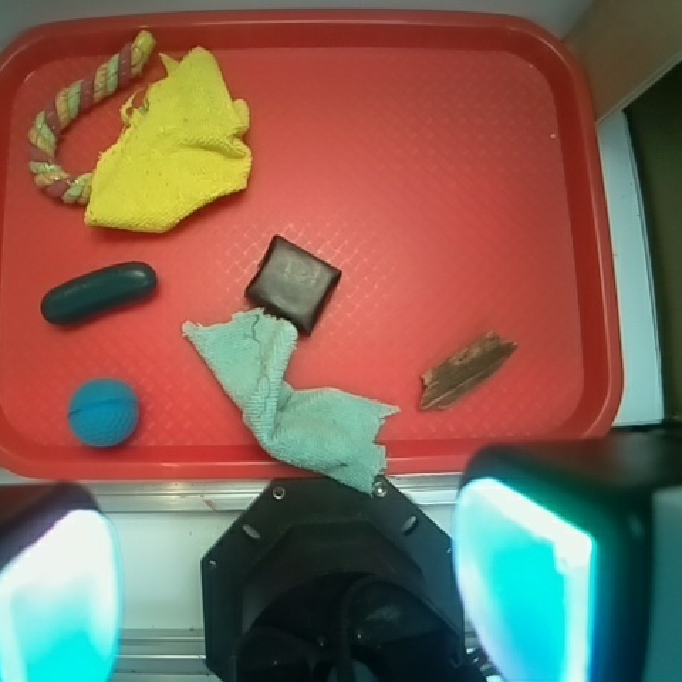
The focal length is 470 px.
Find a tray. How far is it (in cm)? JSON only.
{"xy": [422, 142], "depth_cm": 30.3}
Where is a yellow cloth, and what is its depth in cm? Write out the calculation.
Location: (179, 157)
Endpoints: (122, 131), (251, 160)
Size in the image = √((251 - 122)² + (160 - 131)²) = 132 px
Physical size ≈ 7.9 cm
Distance from the camera = focal length × physical size / size in the image = 470 × 7.9 / 132 = 28.1 cm
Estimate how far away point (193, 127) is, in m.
0.273
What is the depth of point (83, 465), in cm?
27.1
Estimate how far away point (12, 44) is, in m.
0.288
